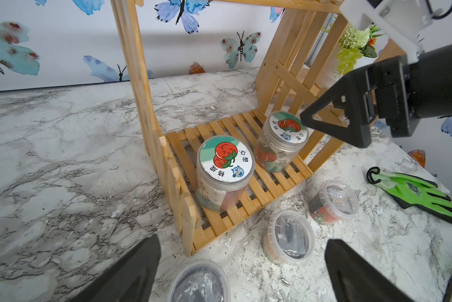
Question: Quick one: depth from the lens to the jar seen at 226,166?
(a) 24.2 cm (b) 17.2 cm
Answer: (a)

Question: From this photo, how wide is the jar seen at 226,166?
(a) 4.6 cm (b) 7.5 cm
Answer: (b)

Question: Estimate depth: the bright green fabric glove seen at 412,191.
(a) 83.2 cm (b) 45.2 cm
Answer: (b)

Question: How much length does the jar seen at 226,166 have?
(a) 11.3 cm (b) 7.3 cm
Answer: (a)

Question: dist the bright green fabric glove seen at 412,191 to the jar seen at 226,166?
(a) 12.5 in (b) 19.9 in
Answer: (b)

